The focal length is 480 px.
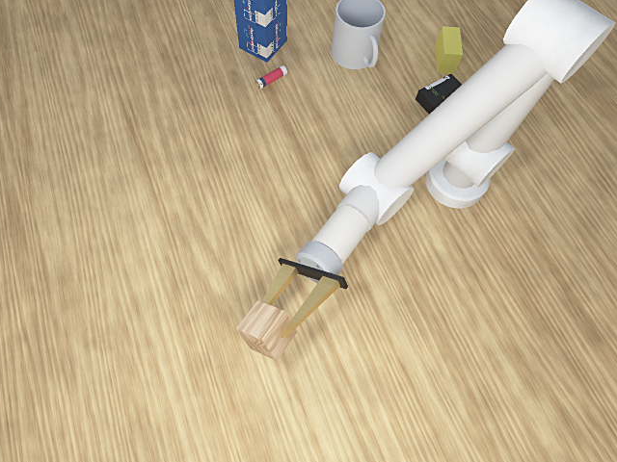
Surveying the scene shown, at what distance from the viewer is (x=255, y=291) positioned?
2.474ft

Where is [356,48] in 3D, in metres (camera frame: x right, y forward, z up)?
(0.090, 0.899, 0.346)

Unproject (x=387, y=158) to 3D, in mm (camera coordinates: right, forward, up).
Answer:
(116, 707, 108)

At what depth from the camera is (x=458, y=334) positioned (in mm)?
741

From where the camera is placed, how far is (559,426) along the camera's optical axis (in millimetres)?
693

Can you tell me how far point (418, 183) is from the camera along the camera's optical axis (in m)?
0.848

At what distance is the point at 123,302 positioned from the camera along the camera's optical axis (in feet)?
2.418

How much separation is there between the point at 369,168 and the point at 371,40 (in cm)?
29.1

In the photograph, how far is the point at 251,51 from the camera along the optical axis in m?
0.946

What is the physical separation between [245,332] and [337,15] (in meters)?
0.601

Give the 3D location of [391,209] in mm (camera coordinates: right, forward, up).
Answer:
(127, 735, 34)

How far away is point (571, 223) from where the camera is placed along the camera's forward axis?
2.715ft

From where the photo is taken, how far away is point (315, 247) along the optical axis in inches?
25.70

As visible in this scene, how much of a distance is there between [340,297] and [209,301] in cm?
20.5

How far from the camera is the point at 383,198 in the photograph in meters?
0.711

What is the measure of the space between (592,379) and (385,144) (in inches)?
19.44
